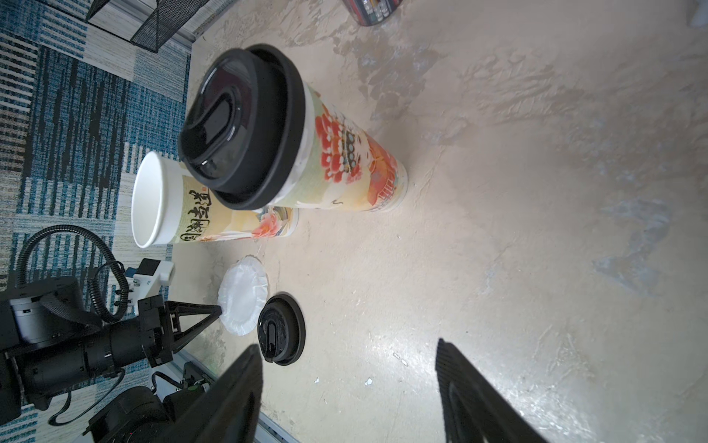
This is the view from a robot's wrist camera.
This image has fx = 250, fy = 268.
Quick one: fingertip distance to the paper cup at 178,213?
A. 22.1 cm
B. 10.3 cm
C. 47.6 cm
A. 22.1 cm
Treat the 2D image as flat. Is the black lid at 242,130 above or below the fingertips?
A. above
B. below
A. above
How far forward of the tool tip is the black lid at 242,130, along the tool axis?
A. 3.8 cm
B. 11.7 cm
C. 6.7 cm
C. 6.7 cm
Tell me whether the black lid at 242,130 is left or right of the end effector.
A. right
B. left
B. left
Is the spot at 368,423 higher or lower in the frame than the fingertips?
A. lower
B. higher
A. lower
